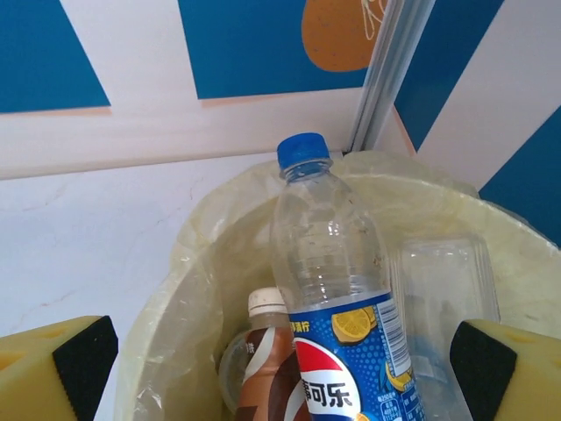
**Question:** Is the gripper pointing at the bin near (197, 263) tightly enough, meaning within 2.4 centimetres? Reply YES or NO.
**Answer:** NO

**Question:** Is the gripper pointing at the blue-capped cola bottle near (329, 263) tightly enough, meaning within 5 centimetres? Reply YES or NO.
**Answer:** YES

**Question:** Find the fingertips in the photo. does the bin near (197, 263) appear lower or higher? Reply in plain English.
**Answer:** In the photo, the bin near (197, 263) appears higher than the fingertips.

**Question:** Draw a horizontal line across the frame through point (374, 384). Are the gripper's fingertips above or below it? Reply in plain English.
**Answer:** In the frame, the gripper's fingertips are above point (374, 384).

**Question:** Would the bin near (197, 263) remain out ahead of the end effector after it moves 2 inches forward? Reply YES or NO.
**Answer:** YES

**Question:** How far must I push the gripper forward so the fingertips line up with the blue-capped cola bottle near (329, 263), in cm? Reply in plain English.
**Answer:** Counting only the direction the gripper points, the blue-capped cola bottle near (329, 263) is ahead of the jaw tips by 7 centimetres.

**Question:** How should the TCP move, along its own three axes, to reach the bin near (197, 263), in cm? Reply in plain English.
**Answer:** The fingertips will meet the bin near (197, 263) after a gripper-frame move of 5 centimetres left, 4 centimetres down and 8 centimetres forward.

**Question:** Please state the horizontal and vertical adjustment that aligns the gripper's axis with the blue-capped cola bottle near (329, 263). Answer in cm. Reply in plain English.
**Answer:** To line the gripper up with the blue-capped cola bottle near (329, 263) in its own frame, it should move 2 centimetres right and 3 centimetres down.

